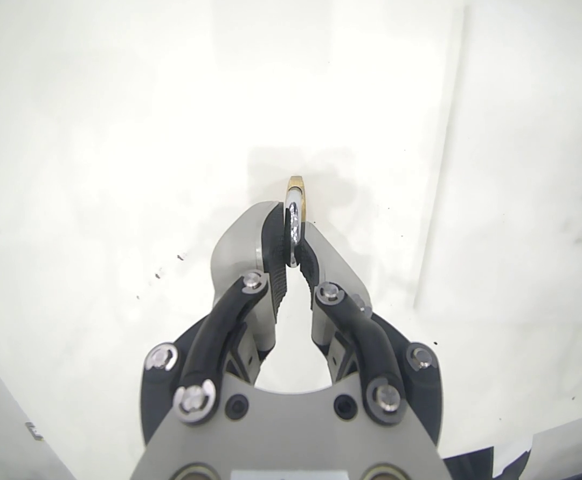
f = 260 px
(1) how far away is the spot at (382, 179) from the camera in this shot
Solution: About 15.9 centimeters.
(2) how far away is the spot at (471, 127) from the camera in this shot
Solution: About 14.6 centimeters.
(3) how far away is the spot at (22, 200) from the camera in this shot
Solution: About 17.4 centimeters.
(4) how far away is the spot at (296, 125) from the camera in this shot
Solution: About 15.2 centimeters.
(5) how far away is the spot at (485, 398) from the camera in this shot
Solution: About 21.3 centimeters.
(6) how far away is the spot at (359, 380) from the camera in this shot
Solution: About 6.6 centimeters.
